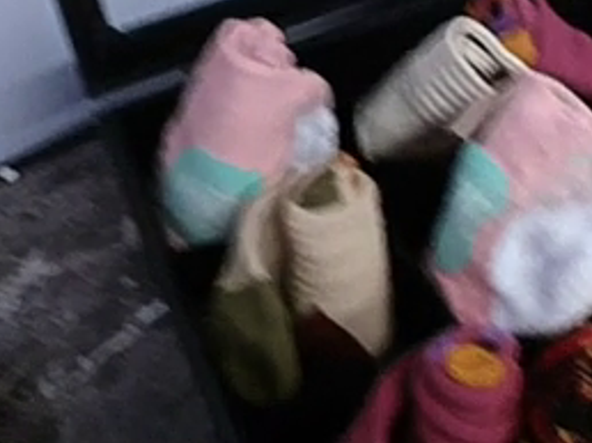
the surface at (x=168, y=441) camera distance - 31 cm.
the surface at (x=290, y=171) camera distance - 29 cm.
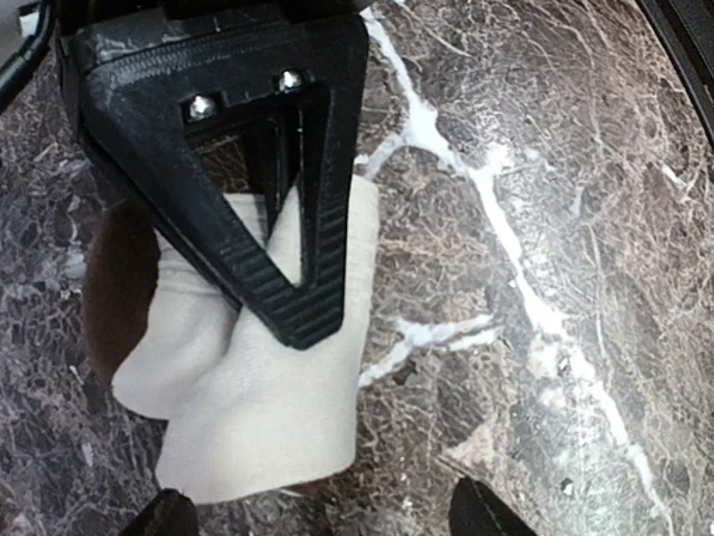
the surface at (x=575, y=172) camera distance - 15 cm.
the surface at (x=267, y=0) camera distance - 9 cm.
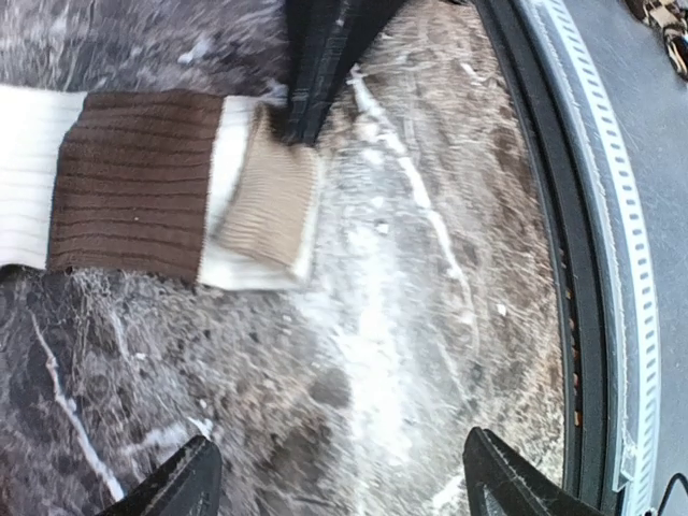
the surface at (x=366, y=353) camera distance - 14 cm.
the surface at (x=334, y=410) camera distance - 13 cm.
